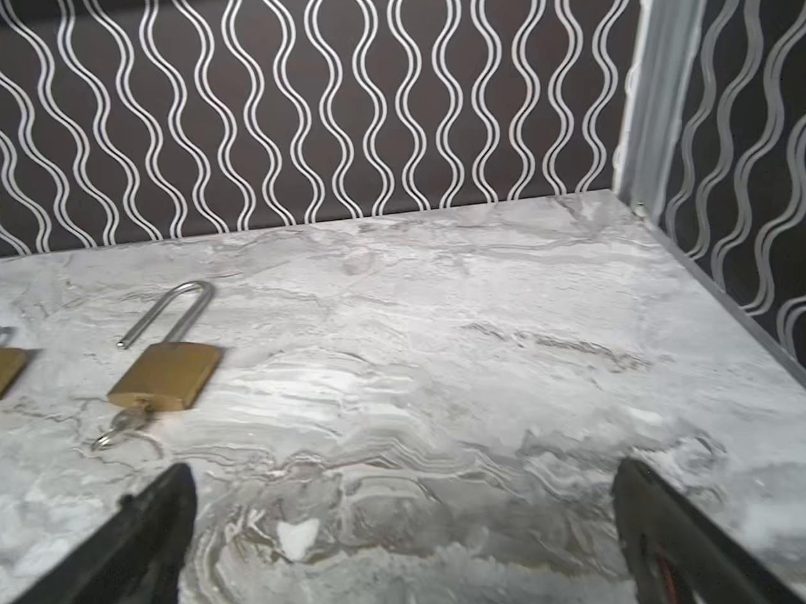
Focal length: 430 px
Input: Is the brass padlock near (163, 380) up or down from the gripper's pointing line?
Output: It's down.
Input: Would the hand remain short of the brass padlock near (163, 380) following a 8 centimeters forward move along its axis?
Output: Yes.
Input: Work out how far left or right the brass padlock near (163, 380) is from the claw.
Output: I'd say 16.2 centimeters left.
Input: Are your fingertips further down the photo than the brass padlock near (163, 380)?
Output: Yes.
